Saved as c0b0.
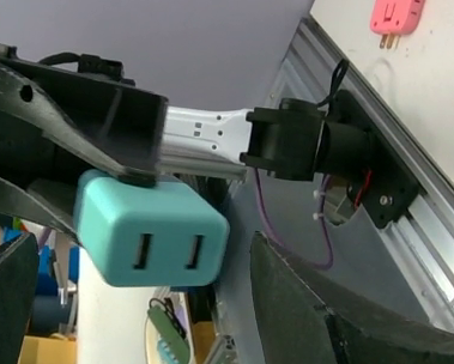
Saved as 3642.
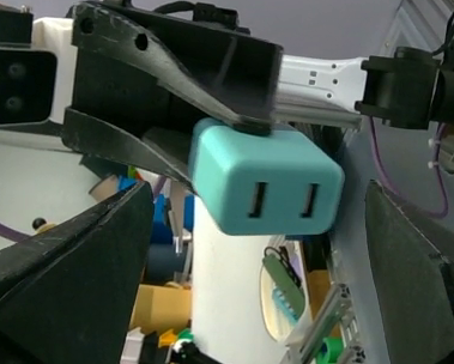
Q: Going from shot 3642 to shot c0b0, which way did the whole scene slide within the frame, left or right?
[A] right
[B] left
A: [B]
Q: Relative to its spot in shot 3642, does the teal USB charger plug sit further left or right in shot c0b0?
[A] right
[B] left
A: [B]
